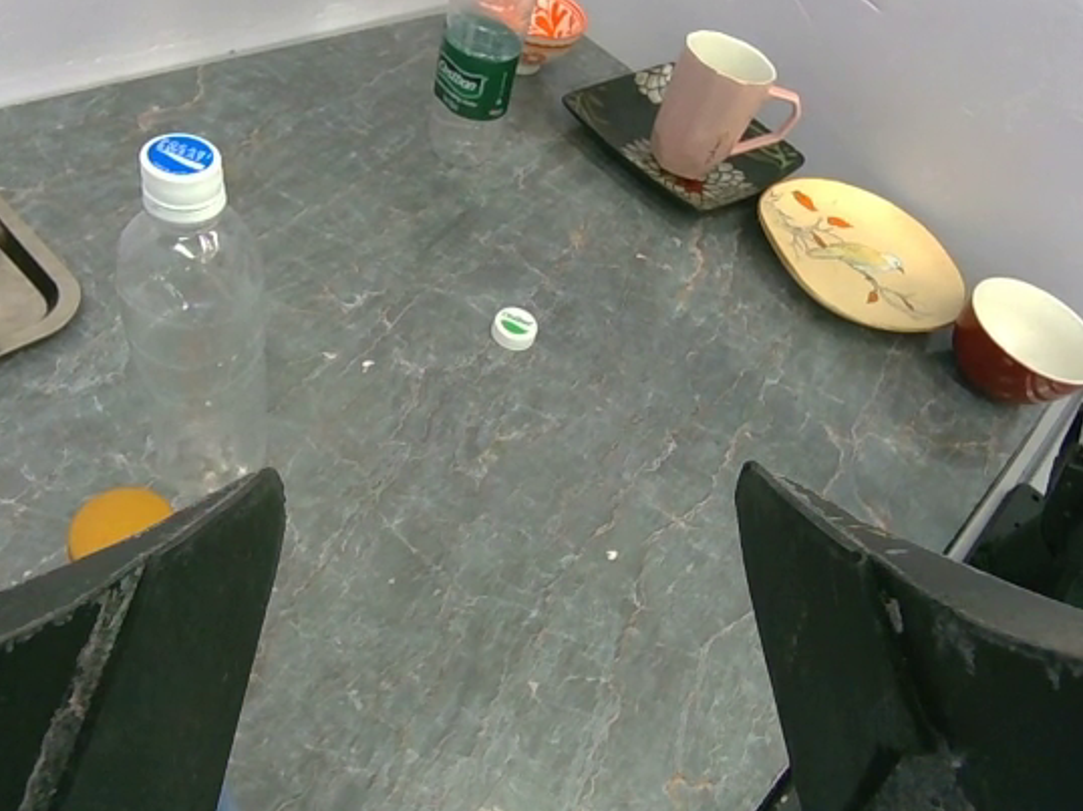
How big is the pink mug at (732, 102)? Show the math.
Physical span ≈ 11.9 cm
Edges: (700, 178), (756, 49)
Apparent span = √((756 − 700)² + (178 − 49)²) = 141 px
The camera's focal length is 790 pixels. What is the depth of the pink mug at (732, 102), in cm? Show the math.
Depth = focal length × physical span ÷ apparent span = 790 × 11.9 ÷ 141 = 66.7 cm
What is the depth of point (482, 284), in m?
0.605
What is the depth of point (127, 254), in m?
0.326
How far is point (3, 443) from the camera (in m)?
0.434
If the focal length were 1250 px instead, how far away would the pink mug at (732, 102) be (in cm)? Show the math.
Depth = focal length × physical span ÷ apparent span = 1250 × 11.9 ÷ 141 = 105.5 cm
